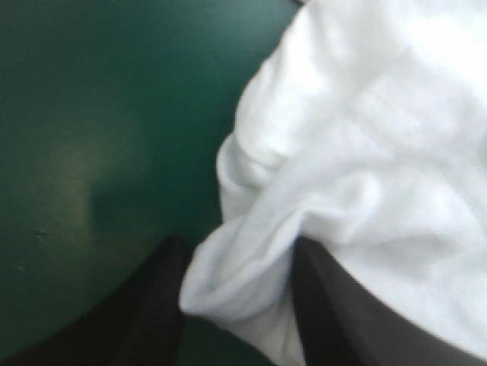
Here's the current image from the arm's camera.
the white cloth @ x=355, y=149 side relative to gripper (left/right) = right
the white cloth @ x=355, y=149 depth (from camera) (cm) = 11.1
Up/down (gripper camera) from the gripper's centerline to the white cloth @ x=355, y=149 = up
